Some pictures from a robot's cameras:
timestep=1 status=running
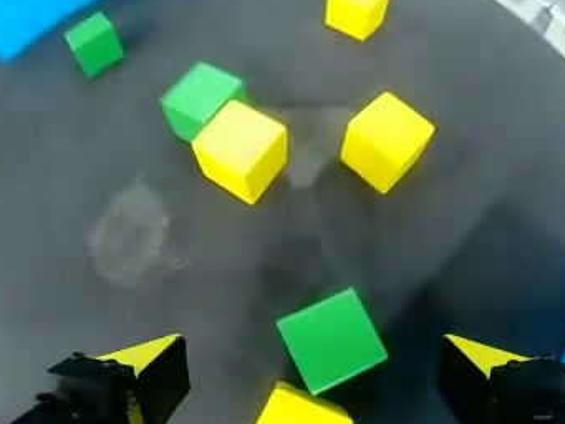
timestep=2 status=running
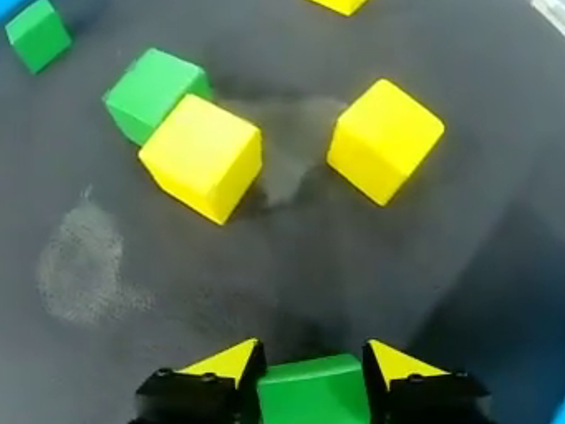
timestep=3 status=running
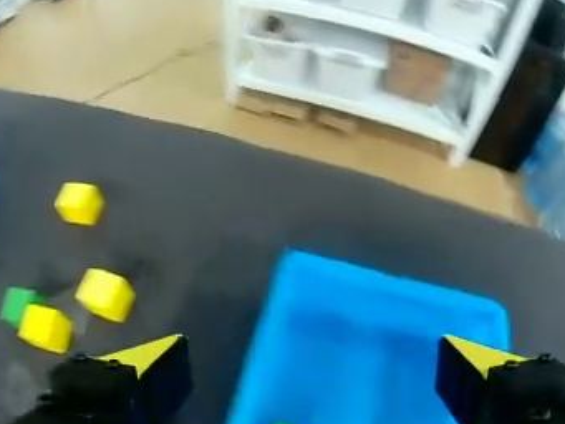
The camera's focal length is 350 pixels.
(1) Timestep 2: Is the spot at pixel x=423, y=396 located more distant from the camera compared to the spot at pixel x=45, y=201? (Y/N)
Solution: N.
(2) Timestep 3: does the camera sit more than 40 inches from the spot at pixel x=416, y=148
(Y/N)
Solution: Y.
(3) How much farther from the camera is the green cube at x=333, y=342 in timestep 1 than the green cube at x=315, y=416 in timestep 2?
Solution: 1.1 inches.
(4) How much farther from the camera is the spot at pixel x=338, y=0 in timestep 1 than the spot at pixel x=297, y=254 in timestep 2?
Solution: 2.5 inches.
